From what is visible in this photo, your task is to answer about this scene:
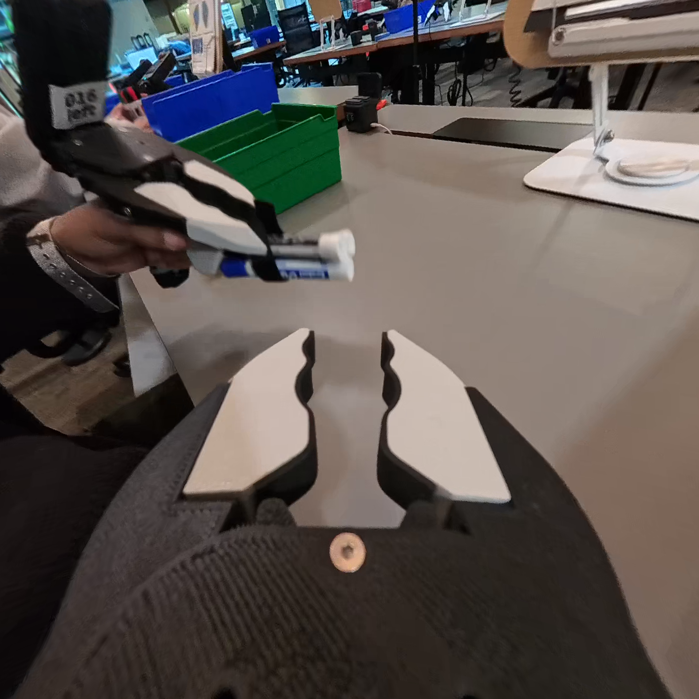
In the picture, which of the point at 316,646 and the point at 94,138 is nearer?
the point at 316,646

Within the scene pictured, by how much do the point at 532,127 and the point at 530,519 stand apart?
67.4cm

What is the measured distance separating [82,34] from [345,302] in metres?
0.244

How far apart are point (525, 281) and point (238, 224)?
0.848 feet

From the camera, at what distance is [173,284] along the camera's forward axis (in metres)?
0.299

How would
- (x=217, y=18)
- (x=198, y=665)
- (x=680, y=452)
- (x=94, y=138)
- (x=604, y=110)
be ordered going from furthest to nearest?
(x=217, y=18), (x=604, y=110), (x=94, y=138), (x=680, y=452), (x=198, y=665)

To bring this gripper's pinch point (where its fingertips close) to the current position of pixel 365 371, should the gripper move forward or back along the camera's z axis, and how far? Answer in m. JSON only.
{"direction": "forward", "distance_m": 0.102}

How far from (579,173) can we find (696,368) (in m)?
0.300

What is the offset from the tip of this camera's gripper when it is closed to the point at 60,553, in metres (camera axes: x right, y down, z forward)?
(-0.167, 0.125, 0.024)

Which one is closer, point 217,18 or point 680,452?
point 680,452

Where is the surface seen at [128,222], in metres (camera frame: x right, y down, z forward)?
(-0.166, -0.096, 0.221)

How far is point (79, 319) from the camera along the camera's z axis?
0.291 metres

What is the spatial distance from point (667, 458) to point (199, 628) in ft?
0.788

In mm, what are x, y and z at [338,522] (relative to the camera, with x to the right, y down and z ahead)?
(-7, 106, 180)

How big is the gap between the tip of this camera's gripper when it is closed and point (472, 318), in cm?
16.1

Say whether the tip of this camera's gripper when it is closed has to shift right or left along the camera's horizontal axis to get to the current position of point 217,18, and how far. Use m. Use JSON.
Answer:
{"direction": "left", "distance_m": 0.369}

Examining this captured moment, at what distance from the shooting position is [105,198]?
0.199 meters

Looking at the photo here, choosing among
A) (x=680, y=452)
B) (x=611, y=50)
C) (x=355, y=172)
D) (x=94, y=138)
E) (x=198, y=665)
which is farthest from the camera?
(x=355, y=172)

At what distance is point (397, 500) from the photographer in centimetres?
7.6

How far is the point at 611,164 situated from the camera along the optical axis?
1.191 feet

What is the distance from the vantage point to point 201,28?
0.923 metres

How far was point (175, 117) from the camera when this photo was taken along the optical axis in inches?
24.35

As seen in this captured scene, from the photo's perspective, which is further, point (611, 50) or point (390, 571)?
point (611, 50)

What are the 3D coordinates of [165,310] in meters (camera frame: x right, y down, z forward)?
(-0.230, -0.048, 0.366)

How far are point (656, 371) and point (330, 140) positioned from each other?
494mm

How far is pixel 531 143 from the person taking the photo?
1.533ft

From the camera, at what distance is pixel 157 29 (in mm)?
4351
